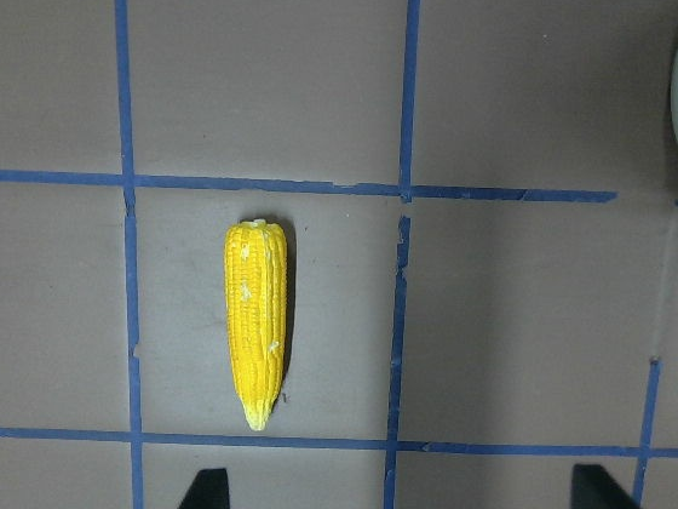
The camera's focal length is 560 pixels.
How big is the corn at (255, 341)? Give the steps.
Real span ≈ 18.2 cm
Endpoints: (255, 221), (255, 429)
Apparent span = 429 - 221 = 208 px
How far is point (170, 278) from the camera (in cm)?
49.6
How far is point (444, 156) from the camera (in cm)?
47.7
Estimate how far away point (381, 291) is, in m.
0.500
